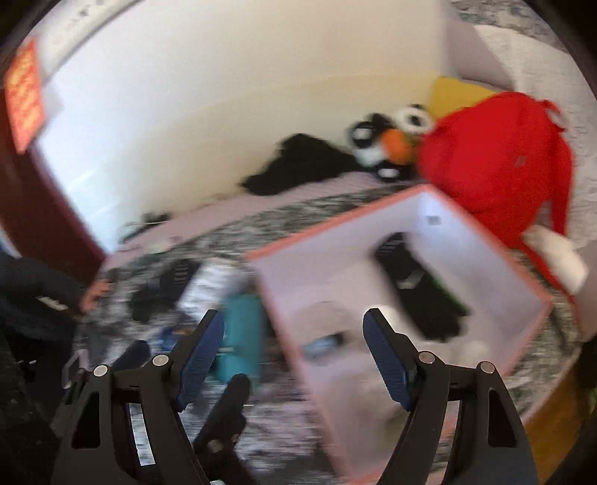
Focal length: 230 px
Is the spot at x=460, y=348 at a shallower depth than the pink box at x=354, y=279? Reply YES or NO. YES
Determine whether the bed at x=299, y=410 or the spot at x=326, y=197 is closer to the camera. the bed at x=299, y=410
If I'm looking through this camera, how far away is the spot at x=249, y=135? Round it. 62 centimetres
